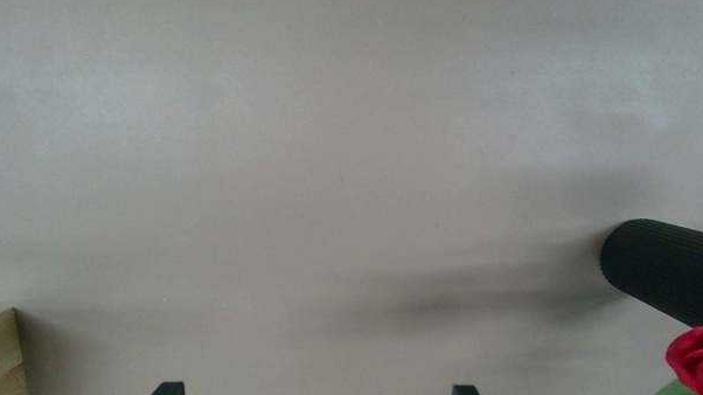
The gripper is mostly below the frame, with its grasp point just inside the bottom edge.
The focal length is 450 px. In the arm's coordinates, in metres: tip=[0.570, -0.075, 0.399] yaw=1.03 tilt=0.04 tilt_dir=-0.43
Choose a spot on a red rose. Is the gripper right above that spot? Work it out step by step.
Red rose: at (698, 362)
Spot straight below the gripper: (339, 229)
Error right in the picture ≈ 0.214 m
Error up in the picture ≈ -0.035 m
Picture right, in the arm's axes = (cos(yaw), sin(yaw)) = (cos(1.03), sin(1.03)) = (0.515, 0.857)
Picture up, in the arm's axes = (-sin(yaw), cos(yaw)) = (-0.857, 0.515)
Move = error right × picture right + error up × picture up = 0.214 × (0.515, 0.857) + (-0.035) × (-0.857, 0.515) = (0.140, 0.165) m
Target = tip + move = (0.570, -0.075) + (0.140, 0.165) = (0.710, 0.090) m
Distance to move = √(0.140² + 0.165²) = 0.216 m
Lined up (within 0.02 m)? 0.216 ≥ 0.02, so no
